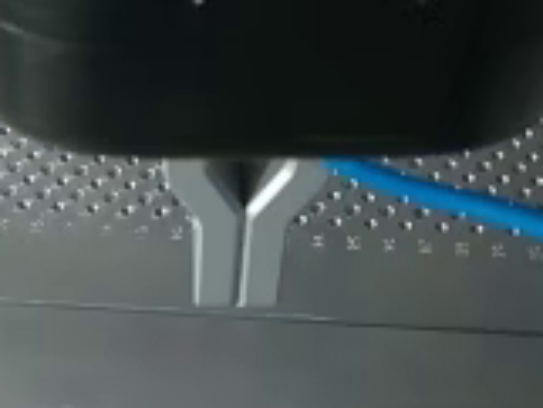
How far off is pixel (96, 227) from whoever took this picture?
1. 81.7 cm 2. 57.1 cm
2. 57.1 cm
How far from the camera would you say pixel (322, 318) is?
1. 84.4 cm 2. 54.5 cm
2. 54.5 cm
Let me know the depth of pixel (1, 143).
1. 60.9 cm 2. 8.6 cm 3. 31.7 cm 4. 16.5 cm
1. 60.9 cm
Work out how far pixel (65, 352) is from the camera's viewpoint.
1. 51.4 cm 2. 117.8 cm 3. 77.8 cm
1. 51.4 cm
